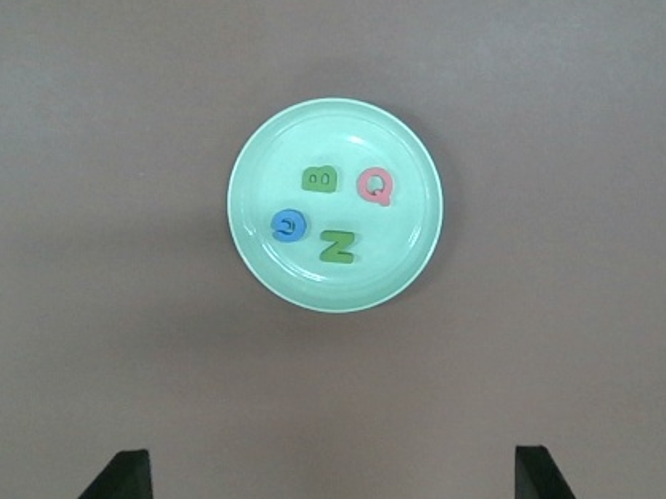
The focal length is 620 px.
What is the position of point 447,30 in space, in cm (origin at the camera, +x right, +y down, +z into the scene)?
(10.3, -19.7, 54.4)

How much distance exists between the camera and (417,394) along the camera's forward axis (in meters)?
0.618

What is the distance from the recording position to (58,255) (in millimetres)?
636

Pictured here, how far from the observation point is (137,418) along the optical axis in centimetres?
66.3

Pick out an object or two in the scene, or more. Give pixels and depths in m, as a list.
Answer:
- pale green plate (258, 258): 0.589 m

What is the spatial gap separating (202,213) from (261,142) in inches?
3.80

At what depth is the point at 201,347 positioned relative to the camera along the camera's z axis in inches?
25.08

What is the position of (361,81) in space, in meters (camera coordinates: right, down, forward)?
(0.027, -0.155, 0.563)

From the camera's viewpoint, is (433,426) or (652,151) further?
(433,426)

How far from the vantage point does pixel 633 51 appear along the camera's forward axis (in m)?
0.526

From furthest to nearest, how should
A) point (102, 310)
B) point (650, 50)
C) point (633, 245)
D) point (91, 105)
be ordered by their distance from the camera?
1. point (102, 310)
2. point (91, 105)
3. point (633, 245)
4. point (650, 50)

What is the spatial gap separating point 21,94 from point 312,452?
17.99 inches

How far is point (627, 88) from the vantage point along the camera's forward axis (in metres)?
0.534

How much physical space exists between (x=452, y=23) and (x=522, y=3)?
64 mm

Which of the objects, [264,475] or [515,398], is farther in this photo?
[264,475]

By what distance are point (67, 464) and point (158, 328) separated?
0.193 m

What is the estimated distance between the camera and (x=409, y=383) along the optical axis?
2.024ft

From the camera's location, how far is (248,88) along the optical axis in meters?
0.578
